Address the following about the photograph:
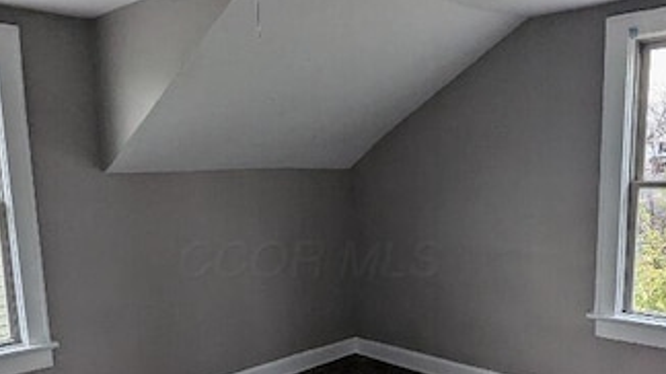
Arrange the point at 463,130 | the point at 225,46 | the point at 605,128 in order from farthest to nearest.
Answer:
the point at 463,130
the point at 605,128
the point at 225,46

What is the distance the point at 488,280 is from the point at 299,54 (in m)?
1.80

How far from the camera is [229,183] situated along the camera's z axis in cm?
373

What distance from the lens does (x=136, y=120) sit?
2908 mm

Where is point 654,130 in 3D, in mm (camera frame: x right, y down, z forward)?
(1582, -265, 3096)

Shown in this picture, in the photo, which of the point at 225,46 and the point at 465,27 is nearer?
the point at 225,46

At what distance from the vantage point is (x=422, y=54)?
336cm

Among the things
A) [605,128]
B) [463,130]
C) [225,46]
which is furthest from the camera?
[463,130]

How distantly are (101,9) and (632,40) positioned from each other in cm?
254

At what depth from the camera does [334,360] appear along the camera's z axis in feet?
14.2

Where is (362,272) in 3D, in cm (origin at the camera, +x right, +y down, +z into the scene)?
(22, 64, 446)

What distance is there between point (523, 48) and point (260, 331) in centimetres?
233

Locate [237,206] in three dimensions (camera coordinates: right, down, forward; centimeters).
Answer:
(-60, 13, 378)

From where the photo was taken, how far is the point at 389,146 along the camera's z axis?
4189 mm

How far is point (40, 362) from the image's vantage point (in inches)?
113

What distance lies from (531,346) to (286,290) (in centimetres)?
160

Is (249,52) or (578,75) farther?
(578,75)

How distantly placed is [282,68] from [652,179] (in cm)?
191

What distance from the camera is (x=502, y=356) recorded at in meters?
3.62

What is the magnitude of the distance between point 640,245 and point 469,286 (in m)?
1.01

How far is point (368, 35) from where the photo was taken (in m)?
3.00

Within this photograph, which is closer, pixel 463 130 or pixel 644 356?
pixel 644 356

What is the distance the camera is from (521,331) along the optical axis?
3543 mm
